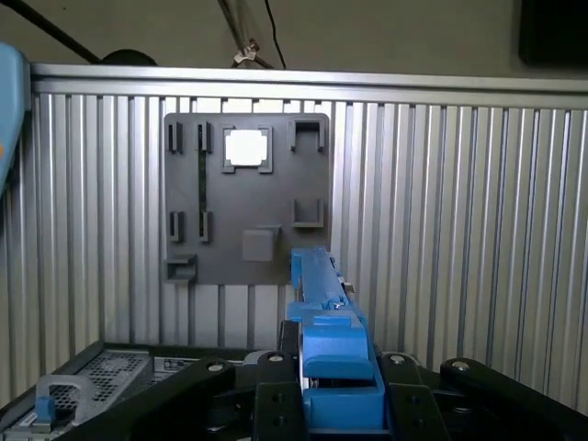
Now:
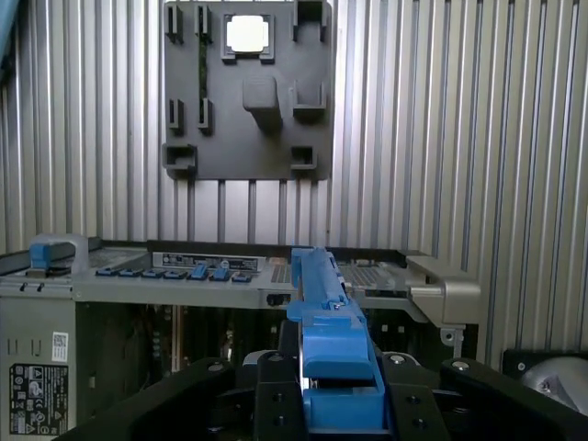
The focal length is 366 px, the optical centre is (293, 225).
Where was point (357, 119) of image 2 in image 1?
[355, 226]
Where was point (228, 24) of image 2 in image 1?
[227, 138]
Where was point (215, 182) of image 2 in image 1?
[215, 286]
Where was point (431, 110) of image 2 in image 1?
[427, 216]
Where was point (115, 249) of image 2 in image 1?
[117, 352]
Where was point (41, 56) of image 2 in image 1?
[45, 165]
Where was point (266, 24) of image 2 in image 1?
[265, 138]
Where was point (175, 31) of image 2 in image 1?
[175, 148]
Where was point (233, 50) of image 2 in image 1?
[232, 163]
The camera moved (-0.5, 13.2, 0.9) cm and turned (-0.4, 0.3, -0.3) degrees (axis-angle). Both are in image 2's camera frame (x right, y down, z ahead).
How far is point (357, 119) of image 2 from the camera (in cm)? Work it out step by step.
Same point in image 1: (355, 226)
Lens distortion: small
Without the rotation = (355, 226) rotated by (0.4, -0.3, 0.3) degrees = (353, 224)
Disparity in y = 224 - 119 = 105 px
Pixels from centre = 224 - 225 = -1 px
Depth = (focal length × move down - pixels from centre × move ahead) / disparity = (366 × 13.2 - (-1) × 0.9) / 105 = (4831.2 - (-0.9)) / 105 = 4832.1 / 105 = 46.0 cm
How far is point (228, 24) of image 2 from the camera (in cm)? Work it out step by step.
Same point in image 1: (227, 138)
Lens distortion: small
Without the rotation = (227, 138) rotated by (0.4, -0.3, 0.3) degrees = (225, 135)
Disparity in y = 135 - 24 = 111 px
Pixels from centre = 135 - 225 = -90 px
Depth = (focal length × move down - pixels from centre × move ahead) / disparity = (366 × 13.2 - (-90) × 0.9) / 111 = (4831.2 - (-81)) / 111 = 4912.2 / 111 = 44.3 cm
